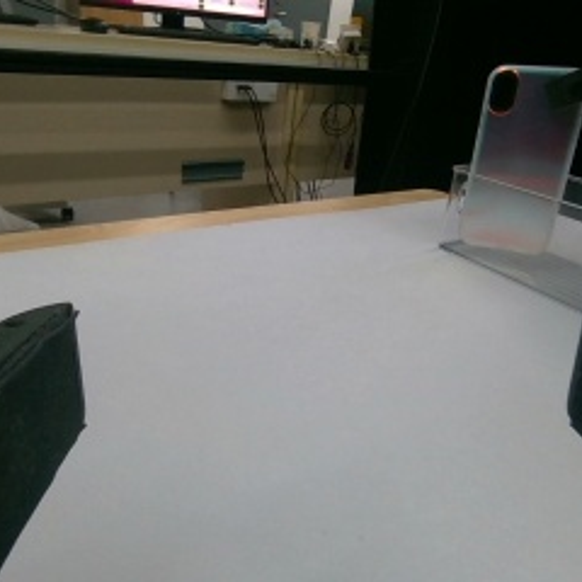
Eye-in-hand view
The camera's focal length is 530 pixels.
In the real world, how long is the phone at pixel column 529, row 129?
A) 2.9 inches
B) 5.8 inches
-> B
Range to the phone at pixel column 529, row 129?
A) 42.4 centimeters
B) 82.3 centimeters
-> A
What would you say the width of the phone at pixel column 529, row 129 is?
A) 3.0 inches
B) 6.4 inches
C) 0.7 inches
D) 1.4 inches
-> A
